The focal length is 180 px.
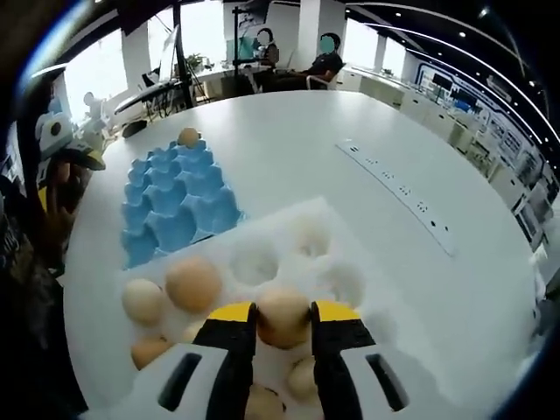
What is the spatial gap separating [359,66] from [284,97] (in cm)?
543.1

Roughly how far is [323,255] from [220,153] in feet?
0.85

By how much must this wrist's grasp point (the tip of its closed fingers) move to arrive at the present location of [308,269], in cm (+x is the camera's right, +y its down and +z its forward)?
(0.9, -1.3, 1.7)

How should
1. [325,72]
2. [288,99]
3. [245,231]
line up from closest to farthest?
[245,231] < [288,99] < [325,72]

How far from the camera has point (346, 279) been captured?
0.14 meters

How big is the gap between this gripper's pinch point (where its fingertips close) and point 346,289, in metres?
0.04

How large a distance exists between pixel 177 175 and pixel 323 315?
0.25 metres

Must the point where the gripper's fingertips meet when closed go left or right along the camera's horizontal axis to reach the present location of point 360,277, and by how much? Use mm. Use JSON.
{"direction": "right", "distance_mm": 54}

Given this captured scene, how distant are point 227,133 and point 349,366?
420 mm

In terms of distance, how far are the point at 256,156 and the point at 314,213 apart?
0.572 feet

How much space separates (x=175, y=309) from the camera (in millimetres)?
109

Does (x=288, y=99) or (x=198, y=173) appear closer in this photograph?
(x=198, y=173)

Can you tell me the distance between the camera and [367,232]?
21.0 centimetres

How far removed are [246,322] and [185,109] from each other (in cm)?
252.3

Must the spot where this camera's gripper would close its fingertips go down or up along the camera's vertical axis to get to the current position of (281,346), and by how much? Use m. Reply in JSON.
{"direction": "down", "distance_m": 0.032}

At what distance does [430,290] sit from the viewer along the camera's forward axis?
15.6cm

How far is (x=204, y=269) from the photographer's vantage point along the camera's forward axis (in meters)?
0.13

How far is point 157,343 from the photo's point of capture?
84 mm

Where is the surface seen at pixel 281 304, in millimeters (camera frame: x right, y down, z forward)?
(-1, 54, 107)

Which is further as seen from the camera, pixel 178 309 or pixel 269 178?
pixel 269 178

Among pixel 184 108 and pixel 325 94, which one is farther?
pixel 184 108

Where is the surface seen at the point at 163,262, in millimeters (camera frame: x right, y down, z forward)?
(-109, 42, 140)

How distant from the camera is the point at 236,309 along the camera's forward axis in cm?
9.2

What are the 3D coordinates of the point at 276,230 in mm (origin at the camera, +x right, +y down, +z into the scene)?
(-6, 12, 167)

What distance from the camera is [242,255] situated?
0.490 ft

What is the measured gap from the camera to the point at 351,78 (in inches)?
89.59

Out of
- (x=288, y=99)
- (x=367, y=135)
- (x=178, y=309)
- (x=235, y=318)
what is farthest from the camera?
(x=288, y=99)
